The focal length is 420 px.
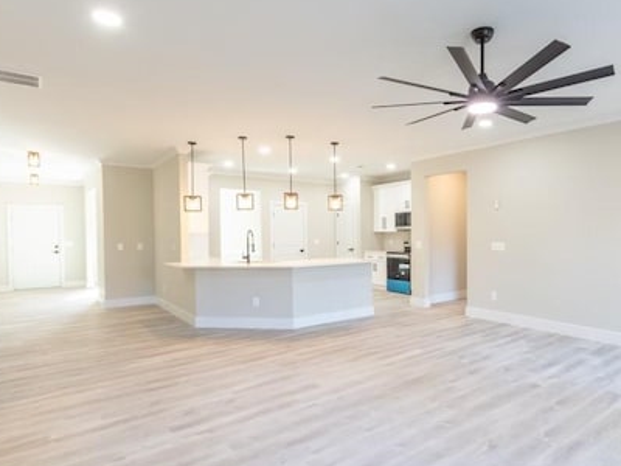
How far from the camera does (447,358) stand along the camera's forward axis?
424cm

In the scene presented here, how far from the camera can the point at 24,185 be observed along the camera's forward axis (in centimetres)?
1118

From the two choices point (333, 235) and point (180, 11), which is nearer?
point (180, 11)

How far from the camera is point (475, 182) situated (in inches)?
242

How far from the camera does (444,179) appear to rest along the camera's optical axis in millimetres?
7510

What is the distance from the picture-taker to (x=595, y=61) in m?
3.01

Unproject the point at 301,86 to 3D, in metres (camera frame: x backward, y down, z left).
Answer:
(-3.82, -1.32, 0.04)

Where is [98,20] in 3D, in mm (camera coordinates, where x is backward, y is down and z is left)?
(-2837, -1313, 1276)

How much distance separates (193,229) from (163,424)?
456cm

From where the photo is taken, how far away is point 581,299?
15.6 feet

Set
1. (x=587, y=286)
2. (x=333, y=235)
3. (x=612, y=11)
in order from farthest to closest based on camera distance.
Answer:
(x=333, y=235), (x=587, y=286), (x=612, y=11)

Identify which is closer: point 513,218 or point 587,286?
point 587,286

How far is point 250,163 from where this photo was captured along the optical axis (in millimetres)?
8126

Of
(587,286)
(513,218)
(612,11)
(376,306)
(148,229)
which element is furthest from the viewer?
(148,229)

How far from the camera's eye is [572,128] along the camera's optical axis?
15.9 ft

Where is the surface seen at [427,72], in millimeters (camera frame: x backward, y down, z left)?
(-3350, -1332, -989)

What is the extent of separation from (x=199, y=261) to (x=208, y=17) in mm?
4525

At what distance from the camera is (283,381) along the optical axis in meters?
3.83

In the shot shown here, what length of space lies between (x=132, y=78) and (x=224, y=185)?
214 inches

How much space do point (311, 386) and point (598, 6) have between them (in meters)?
3.50

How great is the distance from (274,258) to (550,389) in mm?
6820

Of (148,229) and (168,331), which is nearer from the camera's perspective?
(168,331)

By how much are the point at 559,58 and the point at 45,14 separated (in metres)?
3.50
